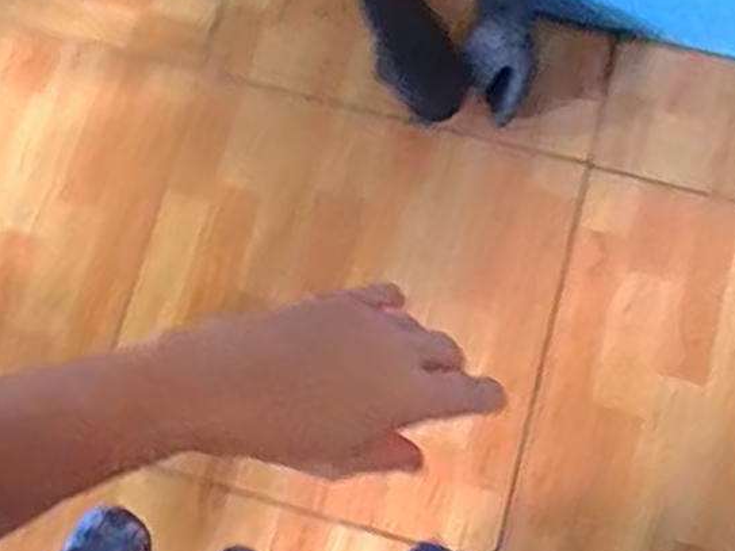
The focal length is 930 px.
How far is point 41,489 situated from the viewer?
13.83 inches

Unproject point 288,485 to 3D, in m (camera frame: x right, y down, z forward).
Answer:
(-0.116, 0.308, 1.335)

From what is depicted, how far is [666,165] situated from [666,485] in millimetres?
498

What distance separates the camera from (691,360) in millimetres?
1445

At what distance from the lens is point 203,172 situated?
1.49 m

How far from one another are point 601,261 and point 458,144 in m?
0.29

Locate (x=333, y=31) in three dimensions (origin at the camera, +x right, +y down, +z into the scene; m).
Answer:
(-0.059, -0.393, 1.548)

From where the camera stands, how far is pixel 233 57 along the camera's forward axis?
61.07 inches

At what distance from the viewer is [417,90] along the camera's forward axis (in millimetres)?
1502

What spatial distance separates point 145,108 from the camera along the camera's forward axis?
5.023 ft

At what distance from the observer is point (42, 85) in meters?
1.53

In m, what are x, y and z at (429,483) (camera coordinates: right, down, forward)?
(0.089, 0.307, 1.357)

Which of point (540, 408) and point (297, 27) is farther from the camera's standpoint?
point (297, 27)

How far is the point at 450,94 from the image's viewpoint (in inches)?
58.79

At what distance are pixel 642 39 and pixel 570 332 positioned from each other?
498 millimetres

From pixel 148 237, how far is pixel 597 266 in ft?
2.29

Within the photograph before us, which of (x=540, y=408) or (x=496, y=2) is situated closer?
(x=540, y=408)

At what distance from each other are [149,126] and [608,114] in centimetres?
73.6

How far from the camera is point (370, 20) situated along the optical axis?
5.041 feet

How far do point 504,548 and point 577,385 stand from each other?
265 millimetres

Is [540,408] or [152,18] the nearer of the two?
[540,408]
